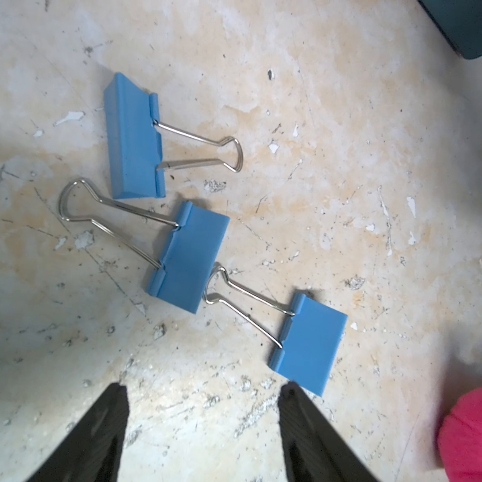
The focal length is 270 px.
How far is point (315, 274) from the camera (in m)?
0.194
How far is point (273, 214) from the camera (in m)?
0.180
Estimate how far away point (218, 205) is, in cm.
16.2
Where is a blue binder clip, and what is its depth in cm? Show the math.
Position in the image: (184, 265)
Opposite edges: (58, 203), (213, 266)
Apparent span = sqrt((213 - 58)^2 + (266 - 203)^2) = 167 px
Real span: about 7.9 cm
Depth = focal length * real span / apparent span = 270 * 7.9 / 167 = 12.8 cm
